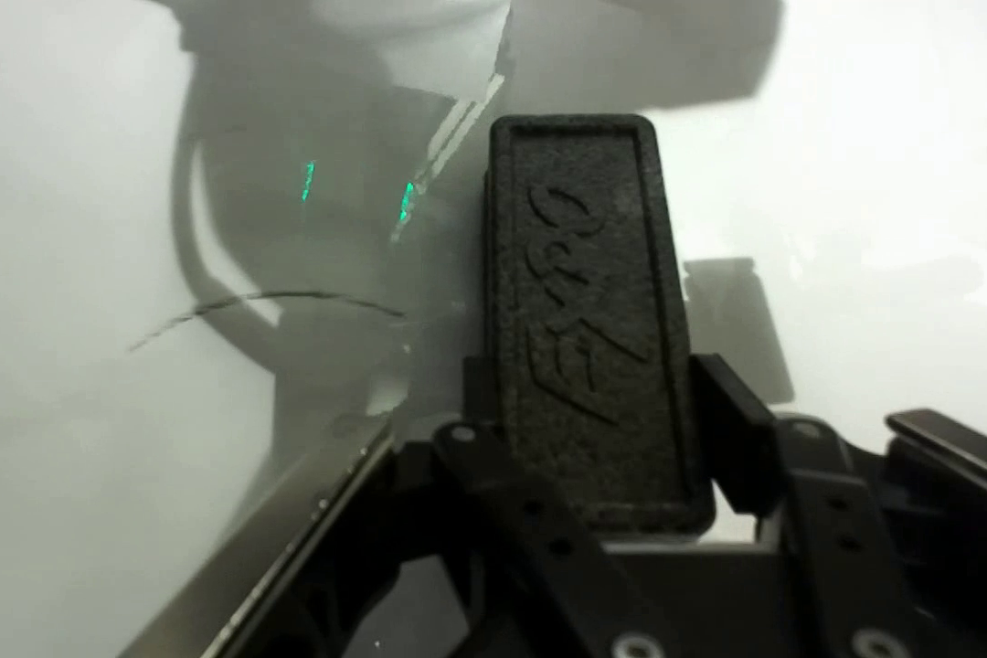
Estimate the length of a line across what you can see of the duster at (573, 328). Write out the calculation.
Physical span ≈ 4.7 cm
Edges: (485, 341), (684, 312)
Span in pixels = √((684 - 485)² + (341 - 312)²) = 201 px
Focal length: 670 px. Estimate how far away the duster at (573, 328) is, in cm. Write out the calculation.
Distance = focal length · physical span / span in pixels = 670 · 4.7 / 201 = 15.7 cm
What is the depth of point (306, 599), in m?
0.09
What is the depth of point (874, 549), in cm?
8.8
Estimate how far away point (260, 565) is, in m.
0.09
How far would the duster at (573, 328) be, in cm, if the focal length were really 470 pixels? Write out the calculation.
Distance = focal length · physical span / span in pixels = 470 · 4.7 / 201 = 11.0 cm
